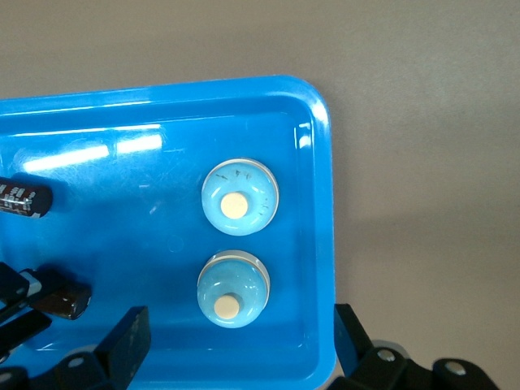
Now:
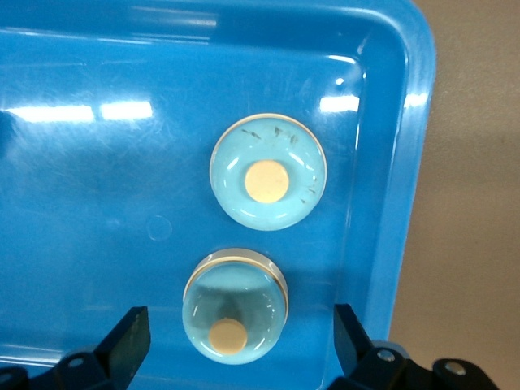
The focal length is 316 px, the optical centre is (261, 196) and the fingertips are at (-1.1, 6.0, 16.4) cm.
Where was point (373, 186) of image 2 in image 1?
[309, 196]
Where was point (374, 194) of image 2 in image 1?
[310, 201]
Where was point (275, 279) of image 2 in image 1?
[255, 267]
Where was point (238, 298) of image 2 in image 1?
[231, 282]
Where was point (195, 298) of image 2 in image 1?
[204, 287]
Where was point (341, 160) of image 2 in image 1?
[289, 180]
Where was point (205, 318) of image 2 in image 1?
[211, 298]
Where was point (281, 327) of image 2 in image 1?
[263, 298]
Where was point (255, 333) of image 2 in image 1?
[245, 303]
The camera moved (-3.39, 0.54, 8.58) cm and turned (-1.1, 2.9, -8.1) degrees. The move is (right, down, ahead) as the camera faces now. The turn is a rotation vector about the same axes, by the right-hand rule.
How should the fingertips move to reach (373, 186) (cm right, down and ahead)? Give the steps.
Same point in image 1: (309, 196)
Lens distortion: small
Without the rotation = (309, 196) rotated by (1.1, -2.9, 8.1) degrees = (293, 196)
Parallax in x = 293 - 373 = -80 px
Pixels from centre = 293 - 261 = 32 px
Depth = (focal length · move right - pixels from centre · move ahead) / parallax = (316 · (-3.39) - 32 · 8.58) / (-80) = (-1071.24 - 274.56) / (-80) = -1345.8 / (-80) = 16.8 cm
Right of the camera = (x - centre x) · depth / focal length = (373 - 261) · 16.8 / 316 = 6.0 cm
Down from the camera = (y - centre y) · depth / focal length = (186 - 196) · 16.8 / 316 = -0.5 cm
Offset = (right, down, depth) - fingertips = (6.0, -0.5, 16.8) - (-1.1, 6.0, 16.4) = (7.1, -6.5, 0.4) cm
Between the fingers? no
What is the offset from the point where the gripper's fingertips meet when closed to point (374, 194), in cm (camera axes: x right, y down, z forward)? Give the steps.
Same point in image 1: (310, 201)
Lens distortion: small
Without the rotation = (310, 201) rotated by (1.1, -2.9, 8.1) degrees = (293, 201)
Parallax in x = 293 - 374 = -81 px
Pixels from centre = 293 - 261 = 32 px
Depth = (focal length · move right - pixels from centre · move ahead) / parallax = (316 · (-3.39) - 32 · 8.58) / (-81) = (-1071.24 - 274.56) / (-81) = -1345.8 / (-81) = 16.6 cm
Right of the camera = (x - centre x) · depth / focal length = (374 - 261) · 16.6 / 316 = 5.9 cm
Down from the camera = (y - centre y) · depth / focal length = (194 - 196) · 16.6 / 316 = -0.1 cm
Offset = (right, down, depth) - fingertips = (5.9, -0.1, 16.6) - (-1.1, 6.0, 16.4) = (7.0, -6.1, 0.2) cm
Between the fingers? no
